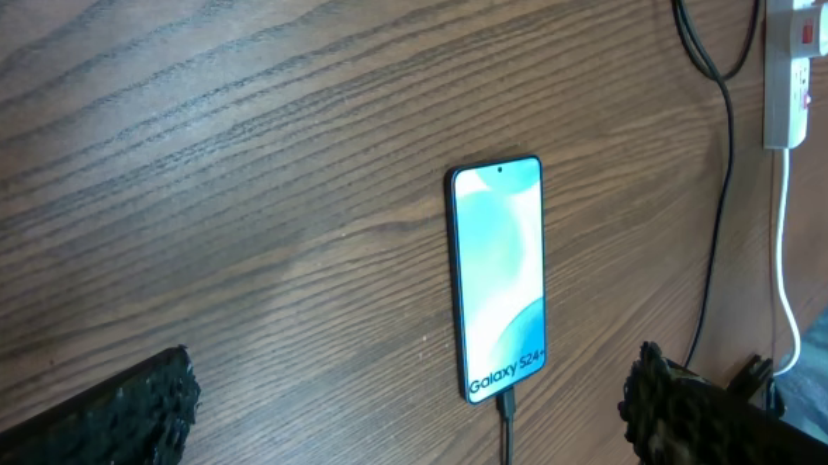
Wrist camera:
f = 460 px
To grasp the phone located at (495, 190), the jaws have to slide right.
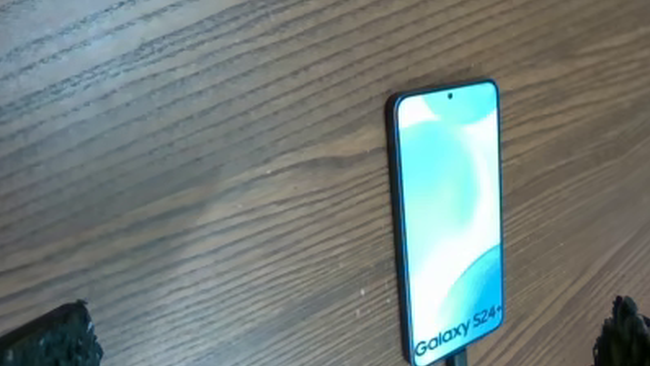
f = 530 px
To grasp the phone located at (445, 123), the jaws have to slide right.
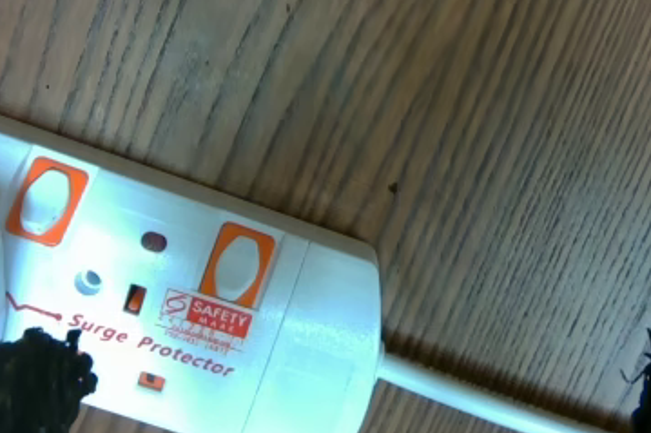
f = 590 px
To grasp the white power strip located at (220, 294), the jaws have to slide left.
